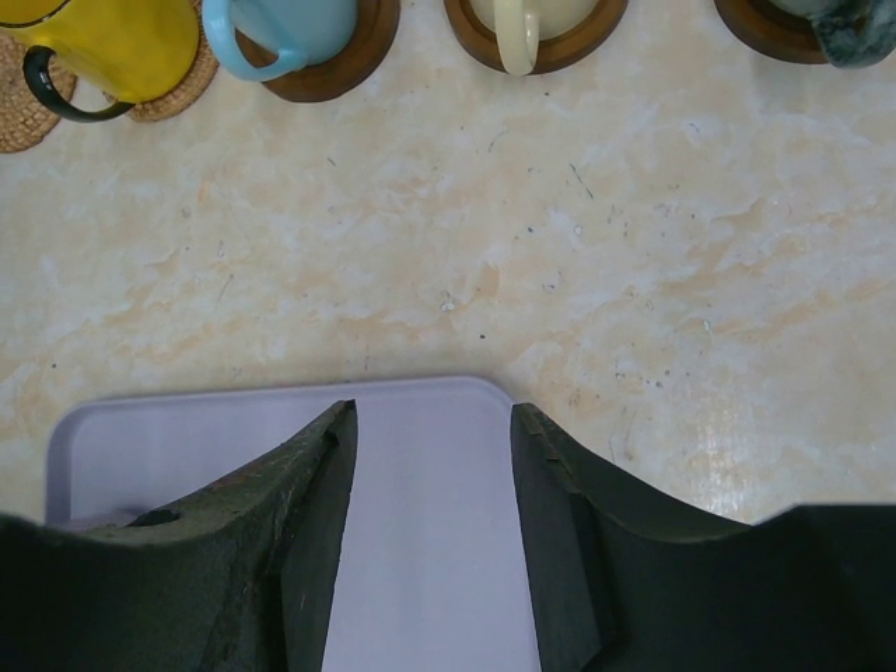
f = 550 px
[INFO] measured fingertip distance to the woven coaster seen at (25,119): 0.424m.
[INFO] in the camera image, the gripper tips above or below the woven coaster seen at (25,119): Below.
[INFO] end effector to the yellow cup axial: 0.256m.
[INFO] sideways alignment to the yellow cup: Left 0.180m.
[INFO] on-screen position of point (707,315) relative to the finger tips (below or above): Above.
